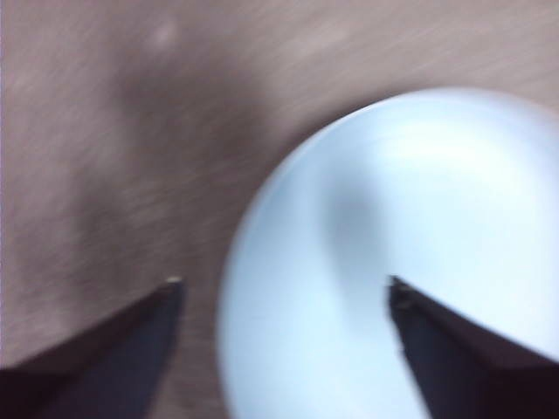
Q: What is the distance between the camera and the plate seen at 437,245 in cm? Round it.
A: 21
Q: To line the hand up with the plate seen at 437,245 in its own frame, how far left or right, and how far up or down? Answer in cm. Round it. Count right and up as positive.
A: (8, -2)
